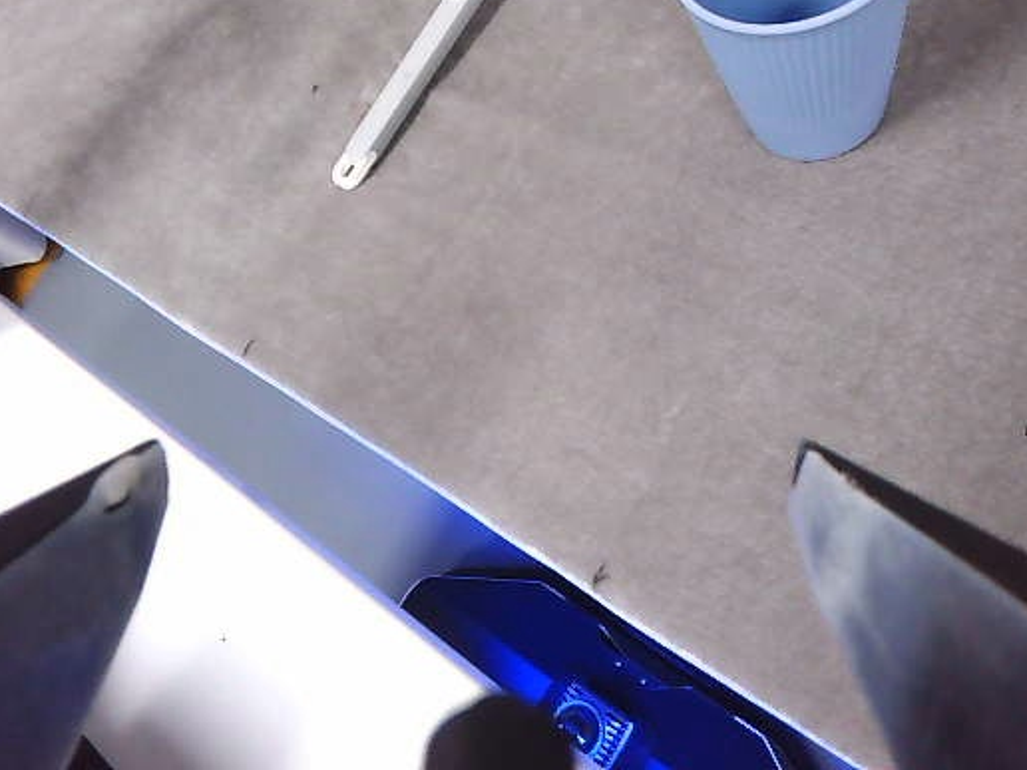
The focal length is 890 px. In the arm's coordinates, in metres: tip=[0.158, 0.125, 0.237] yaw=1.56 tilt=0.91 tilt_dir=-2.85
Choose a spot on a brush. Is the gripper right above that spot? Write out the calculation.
Brush: at (440, 24)
Spot straight below the gripper: (708, 644)
Offset right in the image ~ -0.107 m
Offset up in the image ~ 0.319 m
Image right, in the arm's axes = (cos(yaw), sin(yaw)) = (cos(1.56), sin(1.56)) = (0.011, 1.000)
Image up, in the arm's axes = (-sin(yaw), cos(yaw)) = (-1.000, 0.011)
Move = offset right * image right + offset up * image up = -0.107 * (0.011, 1.000) + 0.319 * (-1.000, 0.011) = (-0.320, -0.103) m
Target = tip + move = (0.158, 0.125) + (-0.320, -0.103) = (-0.162, 0.022) m
Length of the move = sqrt((-0.320)**2 + (-0.103)**2) = 0.336 m
Lined up (within 0.02 m)? 0.336 >= 0.02, so no
